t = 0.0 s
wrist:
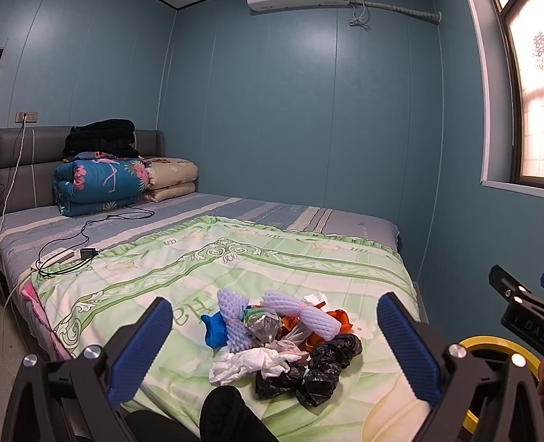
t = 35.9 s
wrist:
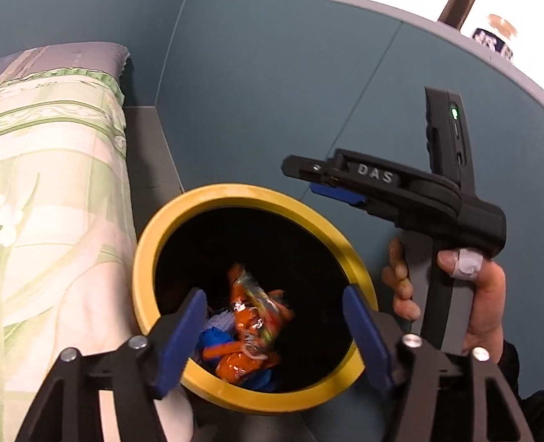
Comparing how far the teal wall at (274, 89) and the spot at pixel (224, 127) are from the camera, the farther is the spot at pixel (224, 127).
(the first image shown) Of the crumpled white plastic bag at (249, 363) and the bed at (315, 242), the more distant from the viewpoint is the bed.
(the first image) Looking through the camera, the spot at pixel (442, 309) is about 108.5 cm away.
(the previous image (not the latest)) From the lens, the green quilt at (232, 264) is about 77.9 cm away.
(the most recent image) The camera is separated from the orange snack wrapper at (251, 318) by 34.4 cm.
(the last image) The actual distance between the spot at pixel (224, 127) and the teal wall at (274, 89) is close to 25.2 cm.
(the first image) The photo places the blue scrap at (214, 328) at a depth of 40.3 cm.
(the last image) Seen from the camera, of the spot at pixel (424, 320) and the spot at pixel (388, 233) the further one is the spot at pixel (388, 233).
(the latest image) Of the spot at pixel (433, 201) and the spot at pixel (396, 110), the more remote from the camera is the spot at pixel (396, 110).
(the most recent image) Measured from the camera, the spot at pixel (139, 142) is 120.4 cm away.
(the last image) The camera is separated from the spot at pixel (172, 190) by 105.2 cm.
